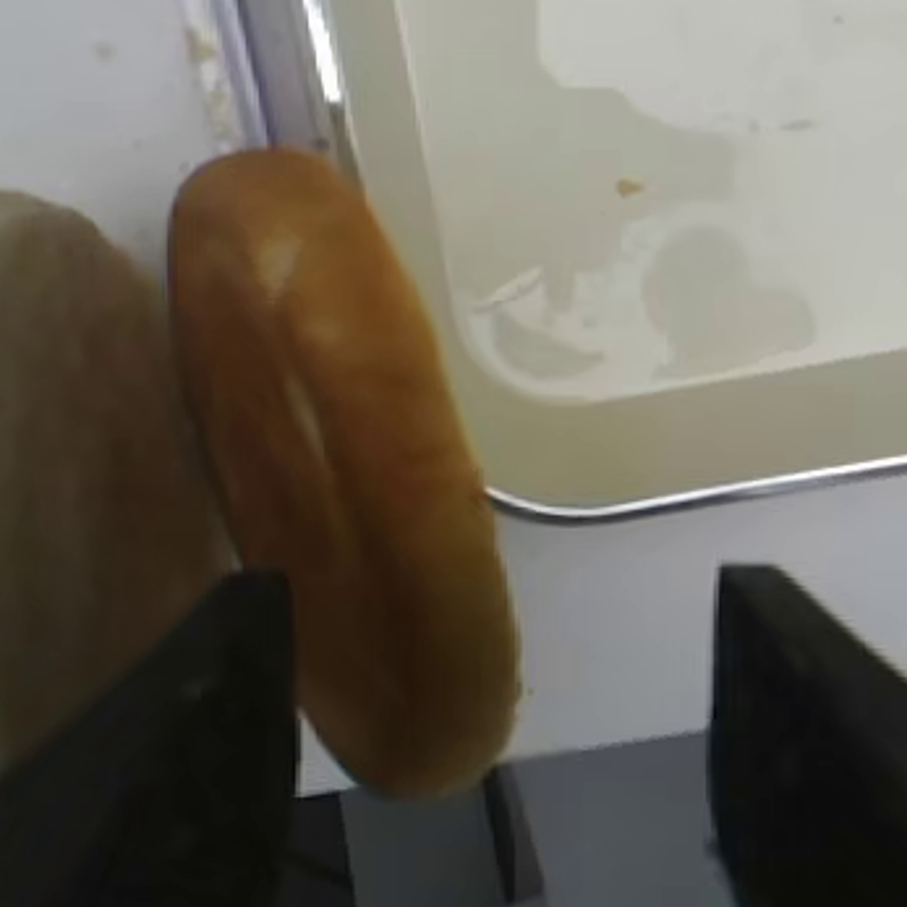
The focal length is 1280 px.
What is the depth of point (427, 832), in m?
0.622
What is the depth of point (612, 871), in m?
0.469
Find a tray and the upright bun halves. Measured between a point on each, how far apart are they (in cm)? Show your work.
Tray: pixel (808, 440), depth: about 20.3 cm
Upright bun halves: pixel (343, 466), depth: about 13.7 cm
Gap in the image plane: about 6.6 cm
Depth gap = 20.3 - 13.7 = 6.6 cm
Total distance = sqrt(gap in the image plane^2 + depth gap^2) = sqrt(6.6^2 + 6.6^2) = 9.3 cm
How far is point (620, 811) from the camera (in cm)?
48.6
